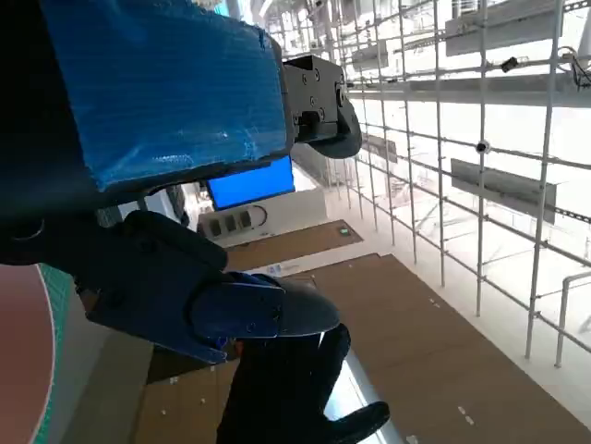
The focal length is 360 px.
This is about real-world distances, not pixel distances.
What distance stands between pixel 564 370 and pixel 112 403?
9.565ft

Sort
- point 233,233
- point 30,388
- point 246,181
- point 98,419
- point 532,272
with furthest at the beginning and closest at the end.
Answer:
1. point 233,233
2. point 532,272
3. point 98,419
4. point 246,181
5. point 30,388

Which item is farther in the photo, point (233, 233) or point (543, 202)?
point (233, 233)

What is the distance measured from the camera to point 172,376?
100.80 inches

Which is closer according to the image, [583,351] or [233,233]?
[583,351]

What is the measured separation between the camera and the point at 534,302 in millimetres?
2759

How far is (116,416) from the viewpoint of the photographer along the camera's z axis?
2.198 m

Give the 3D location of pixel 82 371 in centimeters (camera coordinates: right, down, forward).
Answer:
(-122.8, 85.2, 208.1)

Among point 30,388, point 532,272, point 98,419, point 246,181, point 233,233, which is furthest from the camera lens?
point 233,233

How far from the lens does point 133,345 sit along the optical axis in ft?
8.967

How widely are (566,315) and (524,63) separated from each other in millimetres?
1793

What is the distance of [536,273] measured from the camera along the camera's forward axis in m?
2.791

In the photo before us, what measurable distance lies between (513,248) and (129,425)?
10.420 feet

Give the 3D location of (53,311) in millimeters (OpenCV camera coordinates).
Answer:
(-325, 117, 483)

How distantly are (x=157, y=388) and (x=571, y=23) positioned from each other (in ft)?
11.276

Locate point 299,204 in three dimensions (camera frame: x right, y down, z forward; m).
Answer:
(0.072, -0.258, 4.824)

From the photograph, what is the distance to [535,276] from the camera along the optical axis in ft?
9.123

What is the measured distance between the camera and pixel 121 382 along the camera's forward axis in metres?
2.390

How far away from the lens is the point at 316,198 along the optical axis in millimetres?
4854

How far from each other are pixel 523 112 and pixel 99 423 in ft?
11.198

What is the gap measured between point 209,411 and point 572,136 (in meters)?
2.921

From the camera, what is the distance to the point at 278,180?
146.7 cm
